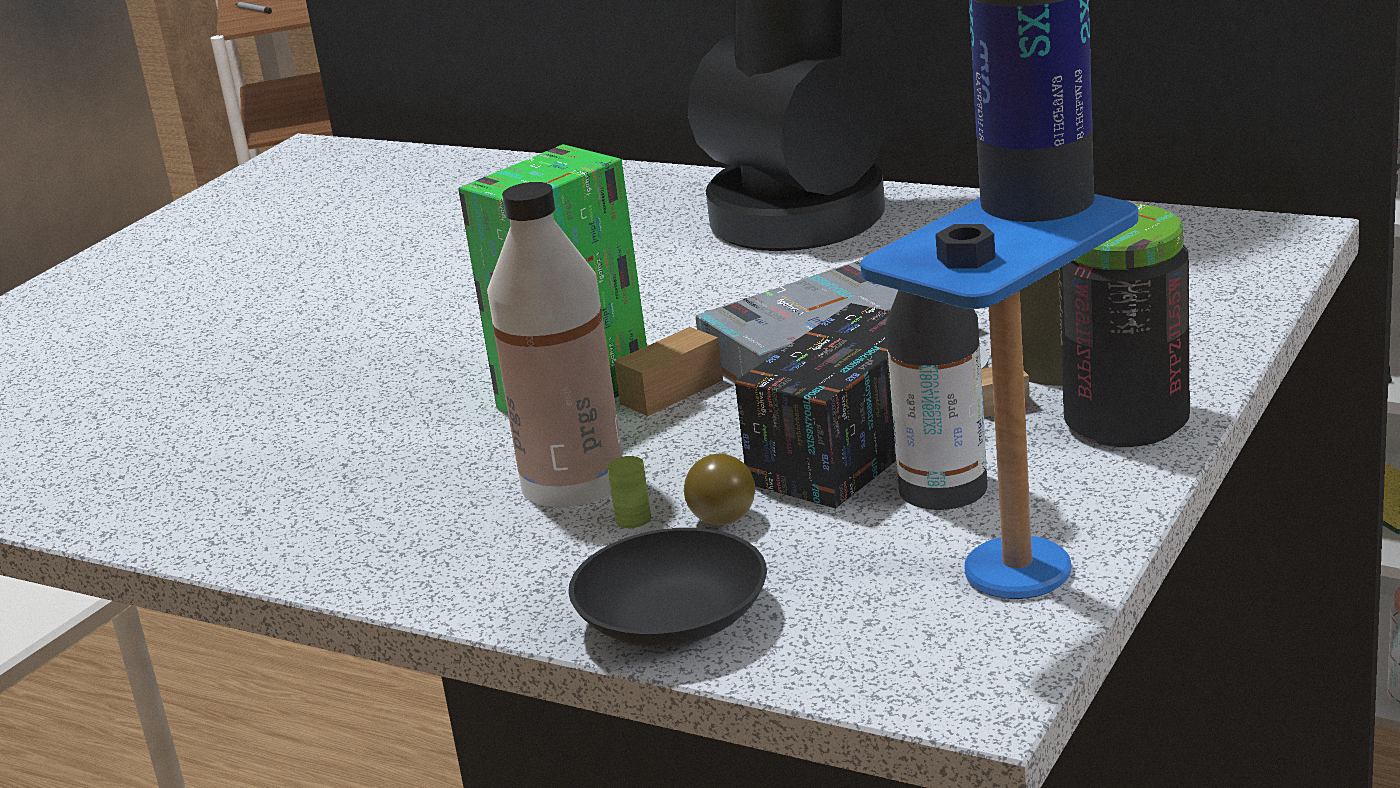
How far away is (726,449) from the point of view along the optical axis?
132.2cm

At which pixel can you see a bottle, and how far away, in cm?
(936, 402), 119.1 cm

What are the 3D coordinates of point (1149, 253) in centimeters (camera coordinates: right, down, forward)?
(26.3, -8.2, 120.7)

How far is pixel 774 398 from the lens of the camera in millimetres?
1231

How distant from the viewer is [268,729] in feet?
8.95

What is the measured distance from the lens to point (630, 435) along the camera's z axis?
1.35 m

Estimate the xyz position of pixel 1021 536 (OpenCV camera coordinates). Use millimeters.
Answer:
(177, 78, 1132)

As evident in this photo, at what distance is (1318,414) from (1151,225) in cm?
53.7

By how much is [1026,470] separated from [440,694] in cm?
176.0

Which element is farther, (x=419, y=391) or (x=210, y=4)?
(x=210, y=4)

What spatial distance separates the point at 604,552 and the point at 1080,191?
335 mm

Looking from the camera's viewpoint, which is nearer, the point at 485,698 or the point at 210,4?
the point at 485,698

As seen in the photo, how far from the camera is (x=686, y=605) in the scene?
115.2 cm

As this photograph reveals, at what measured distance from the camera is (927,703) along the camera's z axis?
105.0cm

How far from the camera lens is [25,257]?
333.4cm

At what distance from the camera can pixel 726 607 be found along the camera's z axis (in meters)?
1.14

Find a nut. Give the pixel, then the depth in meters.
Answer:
(965, 246), 1.021 meters

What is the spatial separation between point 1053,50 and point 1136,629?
0.96 m
